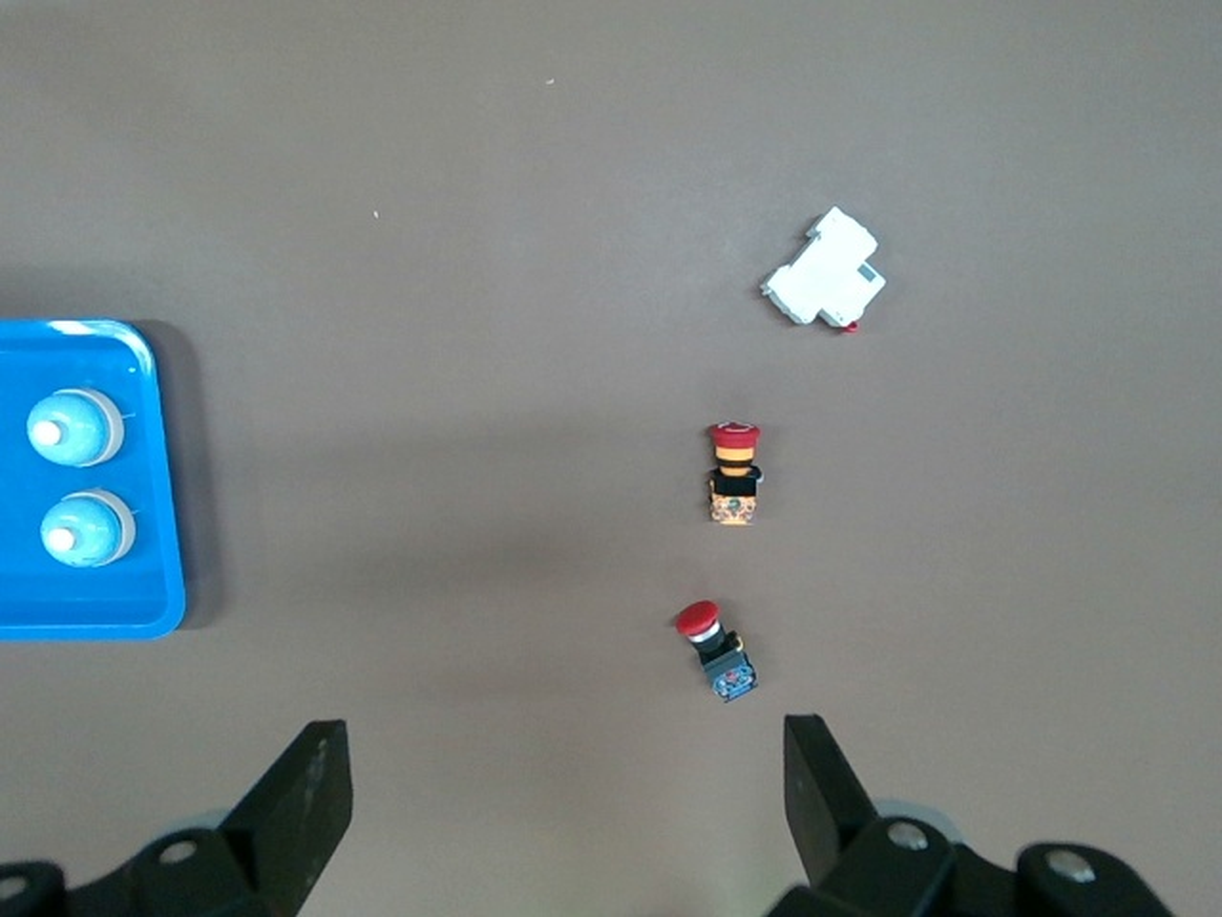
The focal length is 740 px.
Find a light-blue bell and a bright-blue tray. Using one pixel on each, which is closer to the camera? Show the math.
Light-blue bell: pixel (73, 428), depth ≈ 57.0 cm
Bright-blue tray: pixel (134, 597), depth ≈ 63.4 cm
Comparison: 57.0 < 63.4
Closer to the camera: light-blue bell
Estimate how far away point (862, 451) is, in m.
0.60
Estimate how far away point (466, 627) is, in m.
0.63
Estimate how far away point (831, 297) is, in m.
0.54
